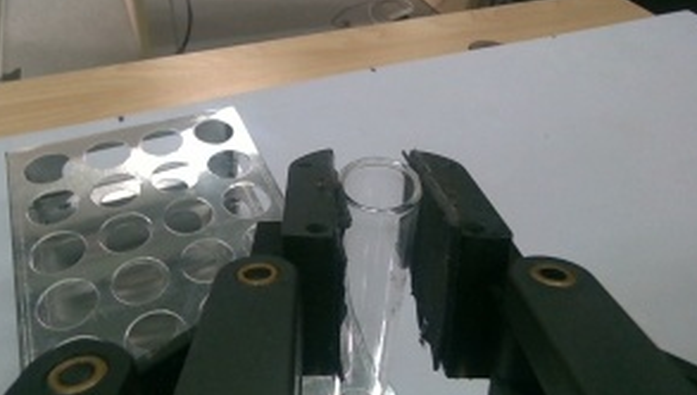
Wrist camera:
The estimated depth of the point at x=5, y=270 from the camera is 25 cm.
As the crow flies, the point at x=60, y=27 to the point at x=310, y=32 is 87 cm.
Compared with the point at x=224, y=353, the point at x=686, y=143 is farther from the lens by 34 cm.
